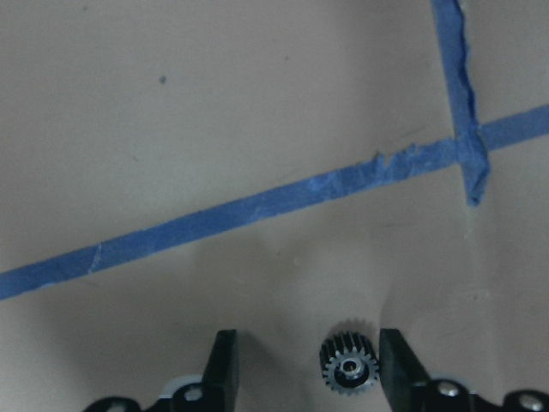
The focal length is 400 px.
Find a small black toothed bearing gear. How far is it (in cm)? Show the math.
Position in the image: (349, 366)
Endpoints: (344, 332), (354, 393)
Size in pixels = sqrt((354 - 344)^2 + (393 - 332)^2) = 62 px
Real size: about 2.3 cm
Depth = focal length * real size / size in pixels = 400 * 2.3 / 62 = 14.8 cm
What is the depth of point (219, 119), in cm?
13.4
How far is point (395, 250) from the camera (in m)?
0.15
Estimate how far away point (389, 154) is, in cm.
13.8
